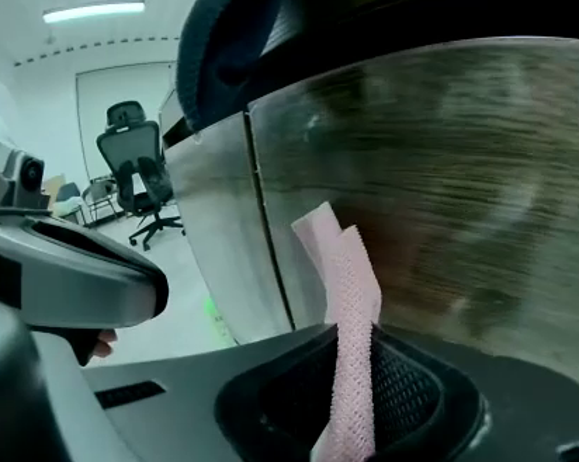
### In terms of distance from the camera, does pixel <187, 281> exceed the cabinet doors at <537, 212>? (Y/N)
Y.

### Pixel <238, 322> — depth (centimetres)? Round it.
Approx. 48 centimetres.

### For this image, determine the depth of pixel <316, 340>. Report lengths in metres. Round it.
Approx. 0.08 metres.

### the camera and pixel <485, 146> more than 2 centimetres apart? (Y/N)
Y.

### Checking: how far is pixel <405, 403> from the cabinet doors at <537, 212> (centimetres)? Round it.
Approx. 9 centimetres.

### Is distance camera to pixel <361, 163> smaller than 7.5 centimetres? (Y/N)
N.

